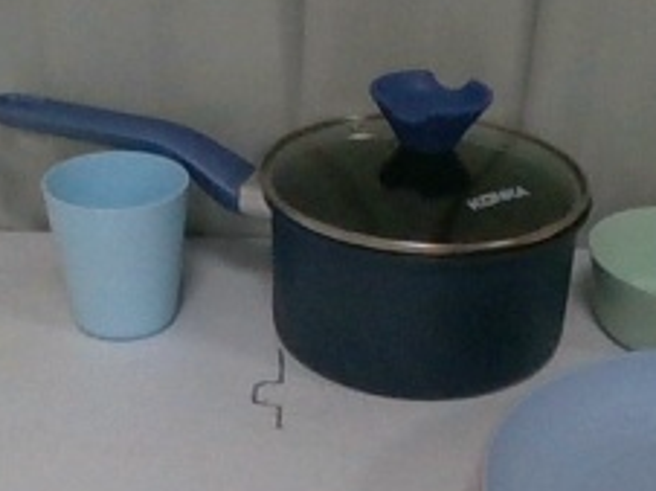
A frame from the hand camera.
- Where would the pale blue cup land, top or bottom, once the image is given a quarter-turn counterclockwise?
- bottom
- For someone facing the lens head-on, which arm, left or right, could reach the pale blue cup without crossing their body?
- right
